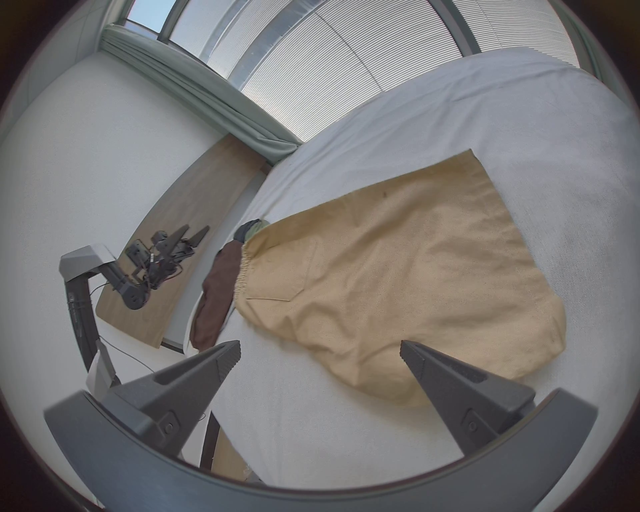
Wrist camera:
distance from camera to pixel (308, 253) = 28.8 cm
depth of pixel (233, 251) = 56.3 cm
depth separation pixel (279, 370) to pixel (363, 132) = 26.9 cm
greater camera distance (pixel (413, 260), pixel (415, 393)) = Pixel (413, 260)
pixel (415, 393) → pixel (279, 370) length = 19.1 cm
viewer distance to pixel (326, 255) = 26.1 cm
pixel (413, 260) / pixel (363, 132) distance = 52.6 cm
